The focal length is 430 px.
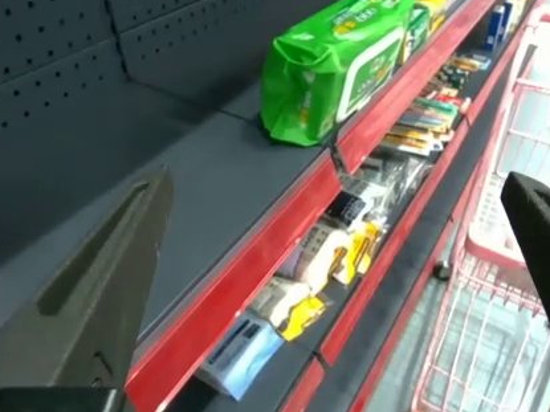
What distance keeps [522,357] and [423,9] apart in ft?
3.455

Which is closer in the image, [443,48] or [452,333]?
[443,48]

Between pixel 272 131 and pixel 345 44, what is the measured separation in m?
0.108

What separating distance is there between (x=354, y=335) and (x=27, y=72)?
94.7 centimetres

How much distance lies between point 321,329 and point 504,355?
2.461 ft

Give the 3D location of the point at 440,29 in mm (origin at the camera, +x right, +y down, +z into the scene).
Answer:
(254, -271, 649)

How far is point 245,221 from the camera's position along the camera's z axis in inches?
14.38

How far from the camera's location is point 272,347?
721mm

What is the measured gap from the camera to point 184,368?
310 millimetres

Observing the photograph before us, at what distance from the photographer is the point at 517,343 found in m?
1.214

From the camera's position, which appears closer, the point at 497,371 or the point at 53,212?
the point at 53,212

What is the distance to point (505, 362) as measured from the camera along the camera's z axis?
3.864 ft

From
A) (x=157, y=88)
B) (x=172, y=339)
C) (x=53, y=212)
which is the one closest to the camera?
(x=172, y=339)

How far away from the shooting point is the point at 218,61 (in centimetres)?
60.8

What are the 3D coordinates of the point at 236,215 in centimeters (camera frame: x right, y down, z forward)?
(-3.2, 0.8, 37.2)

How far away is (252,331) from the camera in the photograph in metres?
0.713

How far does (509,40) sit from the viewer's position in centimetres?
144.4

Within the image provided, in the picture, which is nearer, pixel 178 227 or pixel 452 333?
pixel 178 227

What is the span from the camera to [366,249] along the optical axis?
2.756 feet

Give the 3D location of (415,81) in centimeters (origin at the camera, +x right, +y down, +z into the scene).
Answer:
(19.2, -17.0, 58.2)

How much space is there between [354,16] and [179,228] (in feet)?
0.884

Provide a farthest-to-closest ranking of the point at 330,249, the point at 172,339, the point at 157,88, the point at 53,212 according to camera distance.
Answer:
the point at 330,249, the point at 157,88, the point at 53,212, the point at 172,339

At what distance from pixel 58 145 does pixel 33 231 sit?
0.132m
